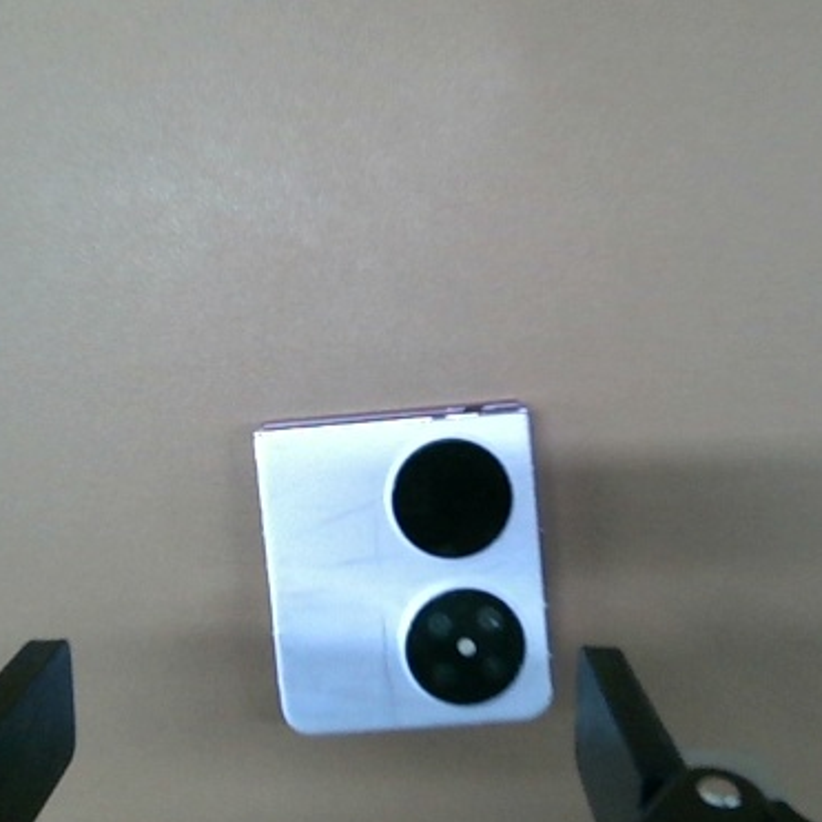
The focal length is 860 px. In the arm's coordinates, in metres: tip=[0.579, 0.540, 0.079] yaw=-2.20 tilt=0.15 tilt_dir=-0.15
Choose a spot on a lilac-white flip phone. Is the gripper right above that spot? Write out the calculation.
Lilac-white flip phone: pixel (399, 568)
Spot straight below the gripper: (361, 588)
Gap right in the picture ≈ 0.009 m
Gap up in the picture ≈ 0.006 m
Picture right, in the arm's axes = (cos(yaw), sin(yaw)) = (cos(-2.20), sin(-2.20)) = (-0.589, -0.808)
Picture up, in the arm's axes = (-sin(yaw), cos(yaw)) = (0.808, -0.589)
Move = gap right × picture right + gap up × picture up = 0.009 × (-0.589, -0.808) + 0.006 × (0.808, -0.589) = (0.000, -0.011) m
Target = tip + move = (0.579, 0.540) + (0.000, -0.011) = (0.579, 0.529) m
Distance to move = √(0.000² + (-0.011)²) = 0.011 m
Lined up (within 0.02 m)? 0.011 < 0.02, so yes
